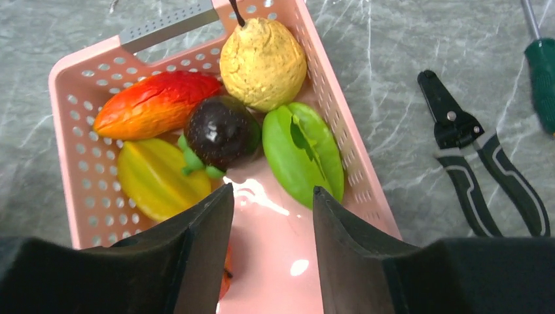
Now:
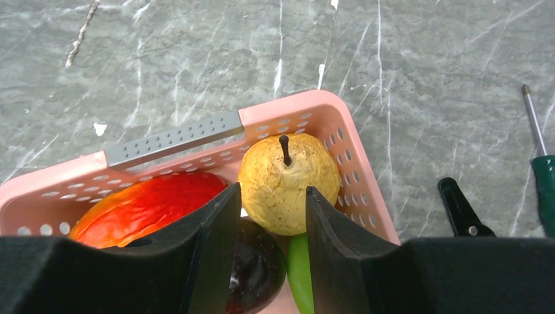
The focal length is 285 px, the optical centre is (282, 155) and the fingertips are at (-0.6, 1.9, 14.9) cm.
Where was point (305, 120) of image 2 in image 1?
[272, 10]
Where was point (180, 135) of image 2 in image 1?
[169, 19]
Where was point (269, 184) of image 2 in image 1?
[234, 49]
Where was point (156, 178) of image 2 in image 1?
[164, 73]
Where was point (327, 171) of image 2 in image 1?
[283, 41]
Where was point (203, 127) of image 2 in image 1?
[185, 12]
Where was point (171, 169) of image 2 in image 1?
[175, 65]
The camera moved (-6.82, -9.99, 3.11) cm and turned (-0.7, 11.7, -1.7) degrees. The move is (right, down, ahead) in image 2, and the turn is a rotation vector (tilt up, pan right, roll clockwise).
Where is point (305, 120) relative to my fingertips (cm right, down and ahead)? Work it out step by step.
Match in image 1: (272, 10)
Lens distortion: small
With the camera's turn undone = (272, 10) rotated by (0.7, -11.7, 1.7) degrees = (217, 0)
Disparity in y = 0 − 120 = -120 px
Pixels from centre = 0 − 155 = -155 px
Depth = (focal length × move down − pixels from centre × move ahead) / disparity = (285 × (-9.99) − (-155) × 3.11) / (-120) = (-2847.15 − (-482.05)) / (-120) = -2365.1 / (-120) = 19.7 cm
Right of the camera = (x − centre x) × depth / focal length = (305 − 282) × 19.7 / 285 = 1.6 cm
Down from the camera = (y − centre y) × depth / focal length = (120 − 155) × 19.7 / 285 = -2.4 cm
Offset = (right, down, depth) − fingertips = (1.6, -2.4, 19.7) − (-0.6, 1.9, 14.9) = (2.2, -4.3, 4.8) cm
Would the fingertips close on that exact spot? no
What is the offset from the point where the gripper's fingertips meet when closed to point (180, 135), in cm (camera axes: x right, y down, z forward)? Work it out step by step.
Match in image 1: (169, 19)
Lens distortion: small
With the camera's turn undone = (169, 19) rotated by (0.7, -11.7, 1.7) degrees = (98, -5)
Disparity in y = -5 − 135 = -140 px
Pixels from centre = -5 − 155 = -160 px
Depth = (focal length × move down − pixels from centre × move ahead) / disparity = (285 × (-9.99) − (-160) × 3.11) / (-140) = (-2847.15 − (-497.6)) / (-140) = -2349.55 / (-140) = 16.8 cm
Right of the camera = (x − centre x) × depth / focal length = (180 − 282) × 16.8 / 285 = -6.0 cm
Down from the camera = (y − centre y) × depth / focal length = (135 − 155) × 16.8 / 285 = -1.2 cm
Offset = (right, down, depth) − fingertips = (-6.0, -1.2, 16.8) − (-0.6, 1.9, 14.9) = (-5.4, -3.1, 1.9) cm
Would the fingertips close on that exact spot? no
